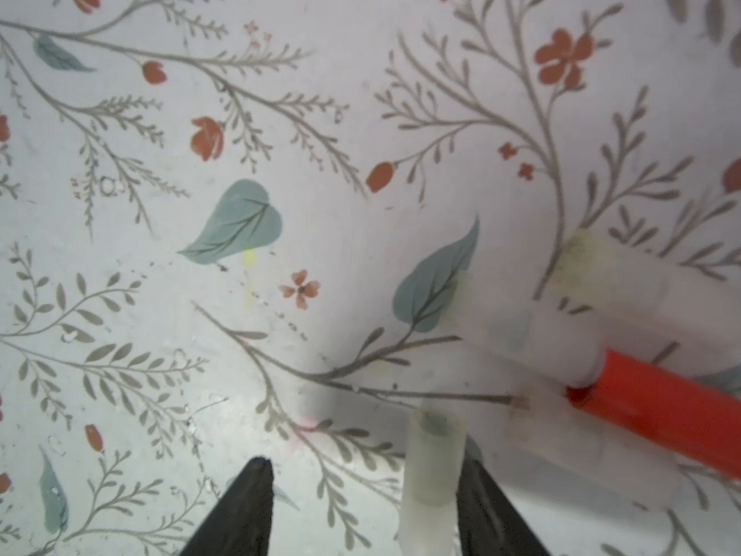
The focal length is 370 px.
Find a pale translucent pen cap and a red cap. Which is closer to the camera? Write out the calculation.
Pale translucent pen cap: at (432, 421), depth: about 10.5 cm
Red cap: at (698, 421), depth: about 8.0 cm
Depths: 8.0 < 10.5
Answer: red cap
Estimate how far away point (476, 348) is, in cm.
10.1
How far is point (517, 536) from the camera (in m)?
0.07
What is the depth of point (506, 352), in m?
0.09
